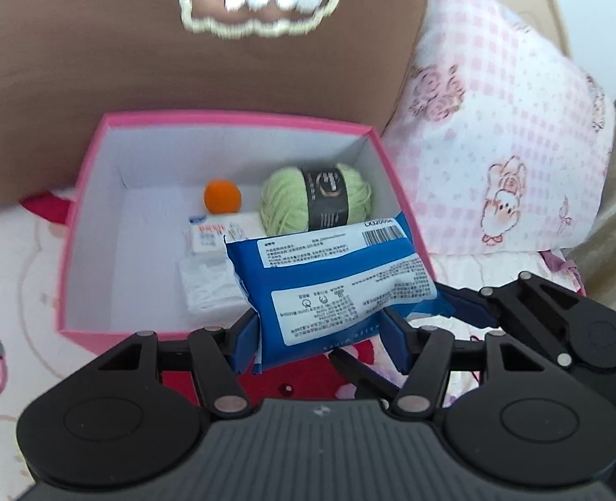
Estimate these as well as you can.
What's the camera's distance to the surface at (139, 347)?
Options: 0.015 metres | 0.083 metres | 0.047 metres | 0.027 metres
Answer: 0.083 metres
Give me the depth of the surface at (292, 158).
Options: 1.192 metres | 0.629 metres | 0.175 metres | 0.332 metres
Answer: 0.332 metres
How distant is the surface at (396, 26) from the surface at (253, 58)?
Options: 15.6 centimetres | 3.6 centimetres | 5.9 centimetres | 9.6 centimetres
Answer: 15.6 centimetres
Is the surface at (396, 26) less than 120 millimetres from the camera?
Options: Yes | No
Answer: No
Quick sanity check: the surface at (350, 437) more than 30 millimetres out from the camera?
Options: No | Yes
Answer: Yes
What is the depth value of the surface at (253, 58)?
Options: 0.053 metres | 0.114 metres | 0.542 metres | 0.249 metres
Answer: 0.249 metres
